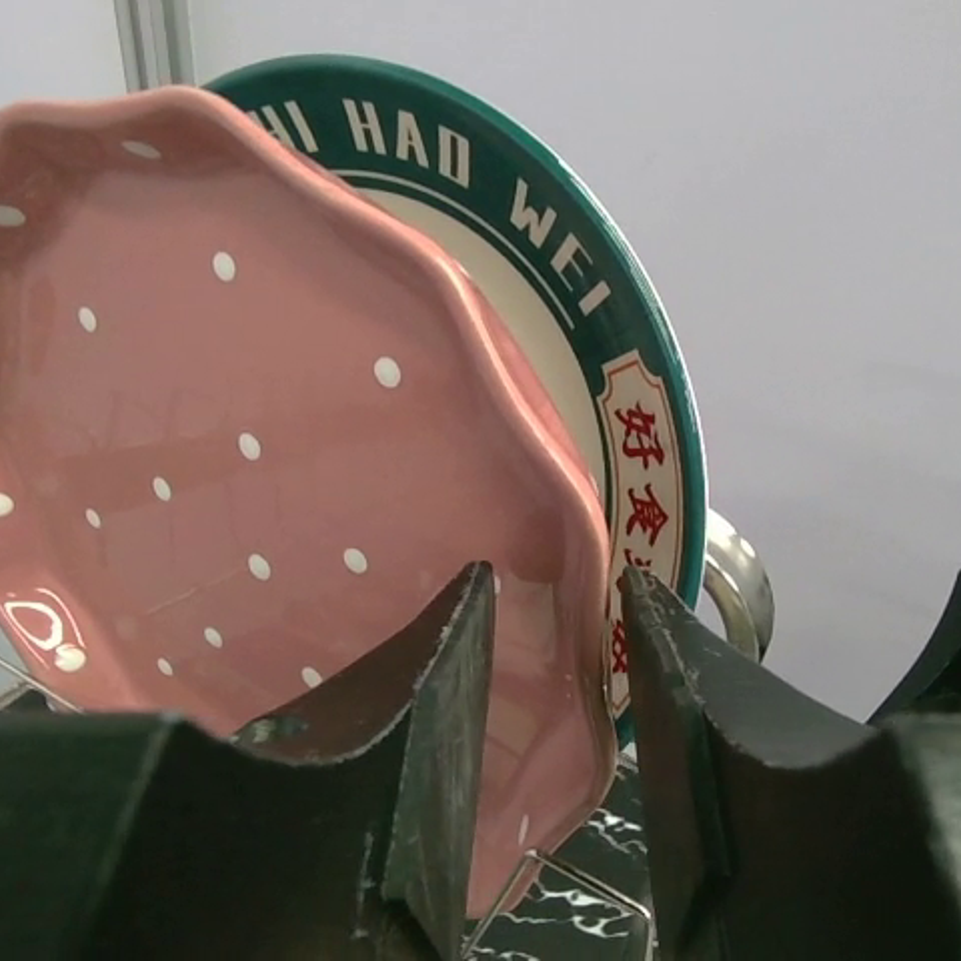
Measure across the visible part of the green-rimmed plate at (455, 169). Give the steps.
Physical size ≈ 13.4 cm
Opposite edges: (331, 56), (705, 514)
Size in the image = √((705 - 331)² + (514 - 56)²) = 591 px
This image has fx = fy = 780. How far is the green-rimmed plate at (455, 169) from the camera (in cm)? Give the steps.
Distance = focal length × physical size / size in the image = 780 × 13.4 / 591 = 17.7 cm
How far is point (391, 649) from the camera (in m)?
0.10
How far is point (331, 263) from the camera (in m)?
0.15
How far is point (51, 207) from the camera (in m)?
0.17
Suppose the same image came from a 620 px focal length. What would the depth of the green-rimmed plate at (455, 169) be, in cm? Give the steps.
Distance = focal length × physical size / size in the image = 620 × 13.4 / 591 = 14.1 cm
